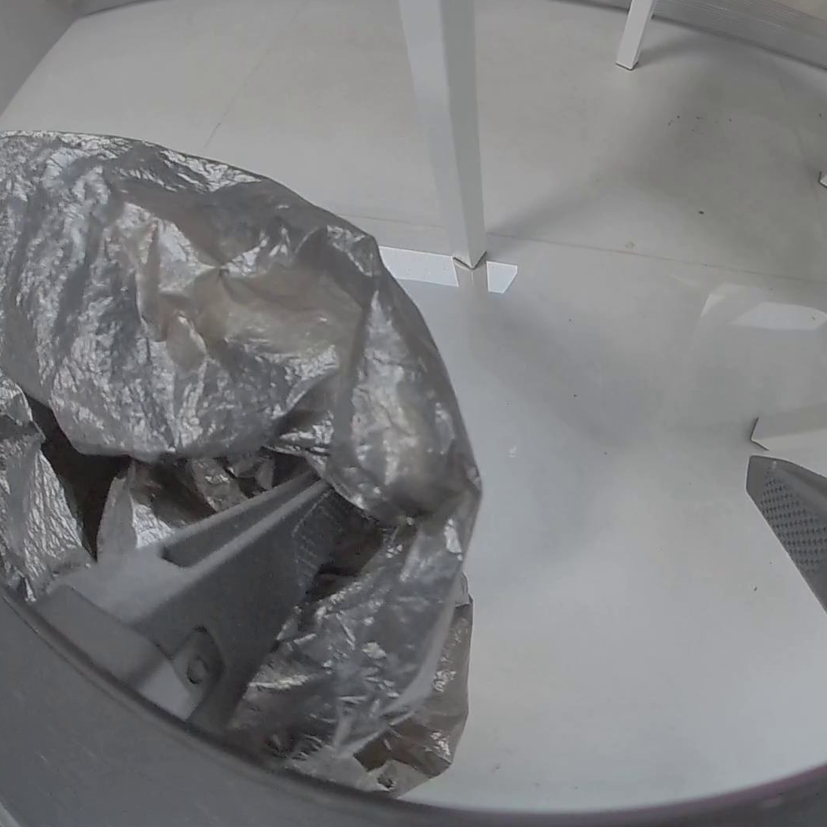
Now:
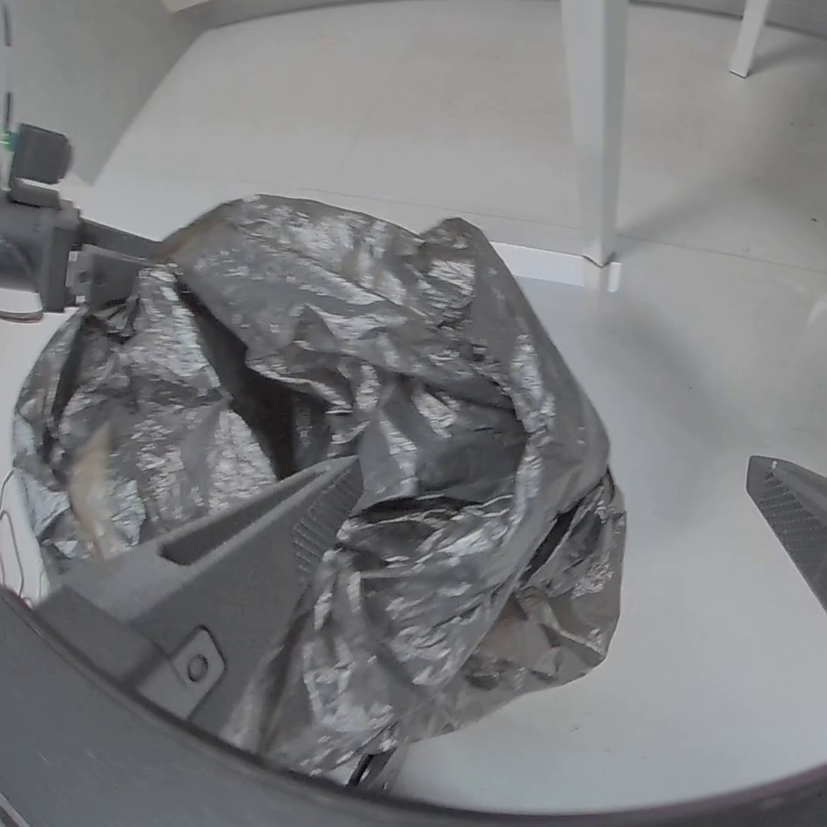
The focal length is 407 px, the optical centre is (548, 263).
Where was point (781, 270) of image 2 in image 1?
[668, 264]
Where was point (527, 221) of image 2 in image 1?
[393, 220]
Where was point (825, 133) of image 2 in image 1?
[712, 125]
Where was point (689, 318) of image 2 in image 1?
[571, 319]
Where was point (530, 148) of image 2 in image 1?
[399, 140]
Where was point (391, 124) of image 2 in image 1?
[253, 117]
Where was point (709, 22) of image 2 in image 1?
[596, 14]
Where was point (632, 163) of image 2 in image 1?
[508, 155]
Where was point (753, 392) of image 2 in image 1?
[643, 394]
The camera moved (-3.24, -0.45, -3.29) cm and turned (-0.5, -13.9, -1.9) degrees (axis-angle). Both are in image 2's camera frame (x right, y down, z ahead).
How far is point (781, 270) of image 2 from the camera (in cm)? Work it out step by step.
In image 1: (668, 264)
Lens distortion: too large to triangulate
Depth ≈ 40.5 cm
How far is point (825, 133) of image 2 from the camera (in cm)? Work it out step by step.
In image 1: (712, 125)
Lens distortion: too large to triangulate
Depth ≈ 47.5 cm
